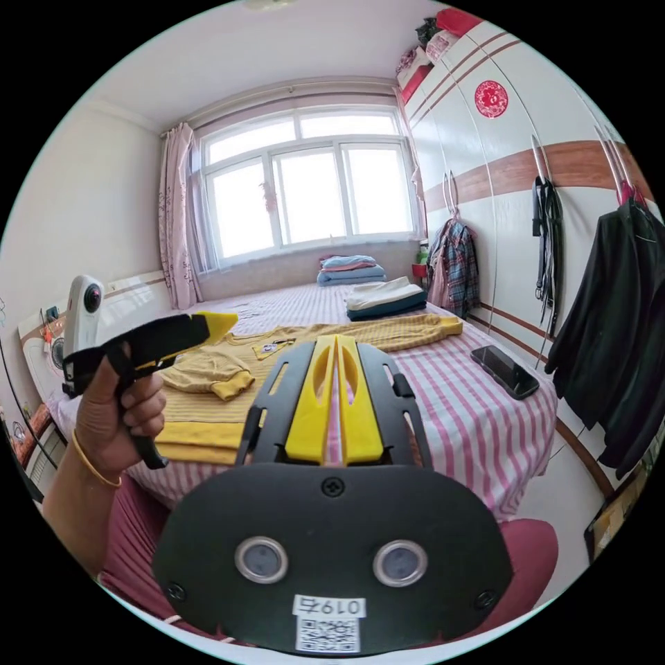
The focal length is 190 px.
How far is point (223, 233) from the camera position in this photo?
8.376 feet

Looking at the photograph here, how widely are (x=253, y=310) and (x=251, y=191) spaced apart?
2.287m

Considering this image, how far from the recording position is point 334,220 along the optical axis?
105.51 inches

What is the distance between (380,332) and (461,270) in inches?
52.06

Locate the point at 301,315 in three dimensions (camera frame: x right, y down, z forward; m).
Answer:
(-0.224, -0.148, 1.222)

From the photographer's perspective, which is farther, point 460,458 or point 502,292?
point 502,292

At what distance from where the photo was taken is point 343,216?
264.0cm

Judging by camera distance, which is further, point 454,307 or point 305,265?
point 305,265

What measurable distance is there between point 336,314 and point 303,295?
77.9 centimetres

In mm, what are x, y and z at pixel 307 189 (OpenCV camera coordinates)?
(-443, -2307, 2465)

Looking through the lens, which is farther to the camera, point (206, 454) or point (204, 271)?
point (204, 271)

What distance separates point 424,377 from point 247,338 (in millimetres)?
852

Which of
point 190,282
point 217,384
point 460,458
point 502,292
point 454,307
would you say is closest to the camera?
point 460,458

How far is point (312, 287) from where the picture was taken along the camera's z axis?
7.323ft

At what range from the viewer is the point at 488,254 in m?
1.305

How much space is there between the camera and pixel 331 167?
234.2 centimetres

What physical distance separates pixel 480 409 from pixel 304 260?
2.629 meters

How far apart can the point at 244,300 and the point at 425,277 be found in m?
2.382

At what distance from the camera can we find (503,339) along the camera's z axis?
131.5cm

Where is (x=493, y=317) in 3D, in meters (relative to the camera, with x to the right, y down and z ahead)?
(1.433, -0.190, 1.413)

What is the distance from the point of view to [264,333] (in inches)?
38.64

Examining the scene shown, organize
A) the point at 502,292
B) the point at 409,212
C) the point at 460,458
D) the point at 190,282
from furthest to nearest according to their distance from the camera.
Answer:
the point at 409,212 → the point at 190,282 → the point at 502,292 → the point at 460,458

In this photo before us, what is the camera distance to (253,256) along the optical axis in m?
2.537
